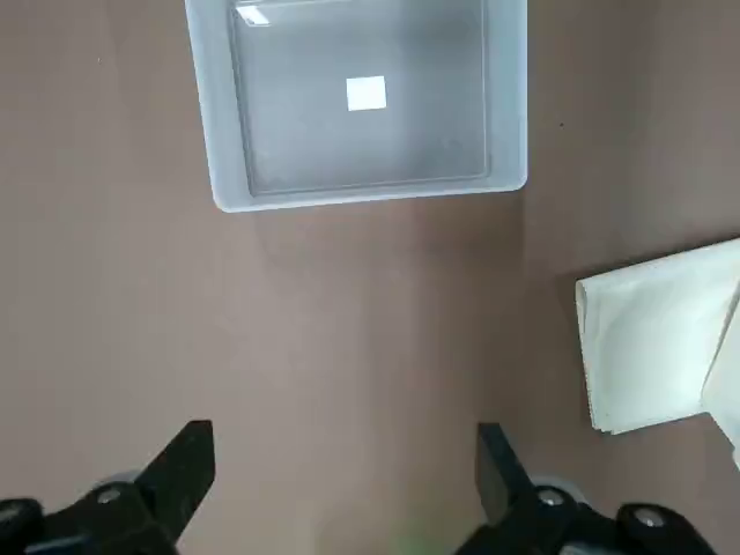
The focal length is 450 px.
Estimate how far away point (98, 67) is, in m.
0.522
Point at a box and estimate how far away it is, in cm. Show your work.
Position in the image: (221, 139)
Opposite edges: (200, 106), (526, 104)
Size in pixels = √((526 − 200)² + (106 − 104)²) = 326 px
Real size ≈ 32.8 cm
Distance = focal length × real size ÷ size in pixels = 450 × 32.8 ÷ 326 = 45.3 cm
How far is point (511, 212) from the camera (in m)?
0.565
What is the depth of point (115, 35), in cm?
51.5
